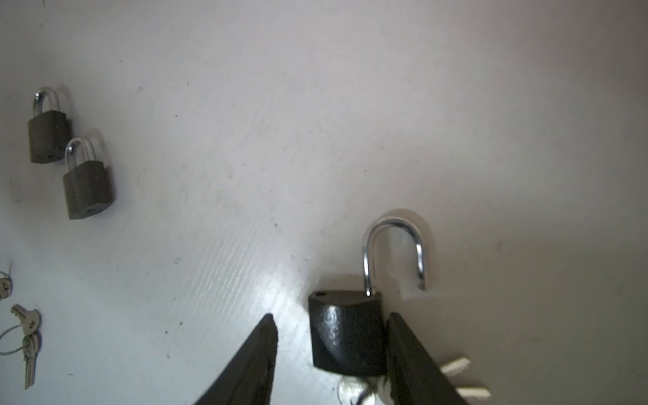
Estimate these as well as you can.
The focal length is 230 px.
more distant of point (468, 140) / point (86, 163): Point (86, 163).
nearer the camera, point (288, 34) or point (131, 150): Point (288, 34).
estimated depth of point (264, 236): 0.119 metres.
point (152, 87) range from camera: 0.146 metres.
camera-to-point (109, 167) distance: 0.156 metres.
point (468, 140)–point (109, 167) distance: 0.219 metres.
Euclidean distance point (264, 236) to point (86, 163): 0.135 metres.
